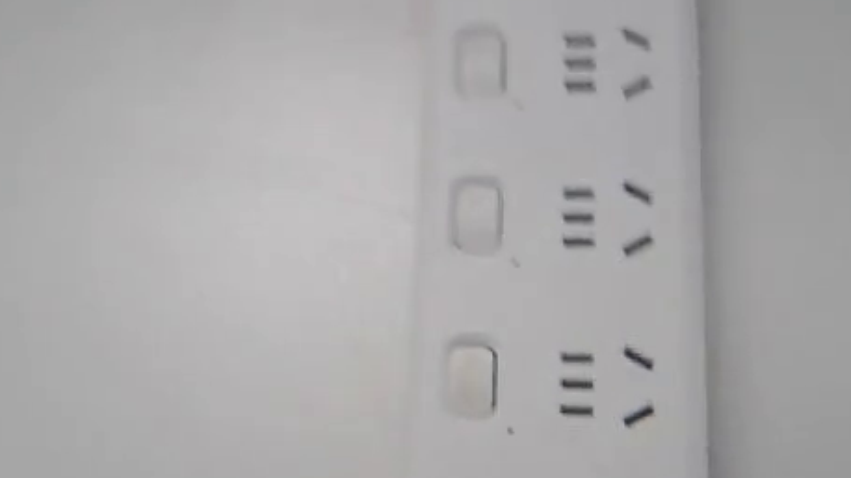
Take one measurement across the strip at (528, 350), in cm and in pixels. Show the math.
Real size ≈ 7.3 cm
Edges: (415, 350), (705, 350)
Apparent size = 705 − 415 = 290 px
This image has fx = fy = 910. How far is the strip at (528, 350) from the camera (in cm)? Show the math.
Distance from the camera = focal length × real size ÷ apparent size = 910 × 7.3 ÷ 290 = 22.9 cm
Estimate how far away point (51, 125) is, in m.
0.296
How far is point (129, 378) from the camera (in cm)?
27.1
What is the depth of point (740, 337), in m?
0.255
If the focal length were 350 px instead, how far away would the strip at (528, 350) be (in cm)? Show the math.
Distance from the camera = focal length × real size ÷ apparent size = 350 × 7.3 ÷ 290 = 8.8 cm
